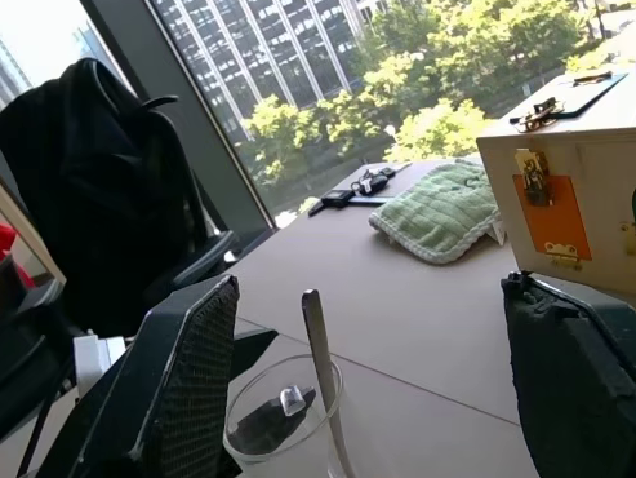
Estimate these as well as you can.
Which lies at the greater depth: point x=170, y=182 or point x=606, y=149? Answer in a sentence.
The farther one is point x=170, y=182.
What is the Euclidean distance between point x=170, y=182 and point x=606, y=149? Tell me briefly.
Looks like 76.2 cm.
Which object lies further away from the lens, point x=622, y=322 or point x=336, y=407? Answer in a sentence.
Point x=336, y=407, it's more distant.
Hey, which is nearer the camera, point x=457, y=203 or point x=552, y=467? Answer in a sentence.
The nearer one is point x=552, y=467.
